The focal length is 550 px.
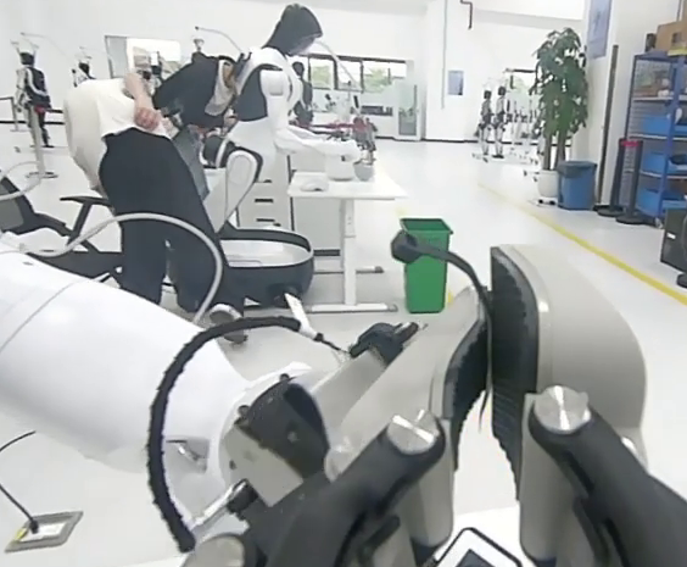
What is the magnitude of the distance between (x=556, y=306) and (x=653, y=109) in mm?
5315

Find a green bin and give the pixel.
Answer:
(425,270)

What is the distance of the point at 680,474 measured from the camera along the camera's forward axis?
150.9 cm

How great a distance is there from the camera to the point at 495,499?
1.515 metres

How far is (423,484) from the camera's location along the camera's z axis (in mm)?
81

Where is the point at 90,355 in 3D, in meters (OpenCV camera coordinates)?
(-0.135, 0.041, 0.358)

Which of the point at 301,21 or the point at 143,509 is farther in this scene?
the point at 301,21

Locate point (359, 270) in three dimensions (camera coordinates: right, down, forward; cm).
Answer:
(15.3, -8.2, 349.2)

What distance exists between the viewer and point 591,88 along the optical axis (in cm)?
486.0

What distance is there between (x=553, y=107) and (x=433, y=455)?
5.775 m

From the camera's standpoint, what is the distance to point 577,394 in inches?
3.24

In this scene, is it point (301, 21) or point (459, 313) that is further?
point (301, 21)

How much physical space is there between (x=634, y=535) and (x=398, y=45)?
25.529 ft

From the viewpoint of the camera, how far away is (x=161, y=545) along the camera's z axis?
1.519 metres

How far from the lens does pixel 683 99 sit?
13.380ft

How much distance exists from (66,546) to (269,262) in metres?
1.604

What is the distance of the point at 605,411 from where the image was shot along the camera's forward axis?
0.088 metres

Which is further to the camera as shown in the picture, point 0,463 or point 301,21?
point 301,21
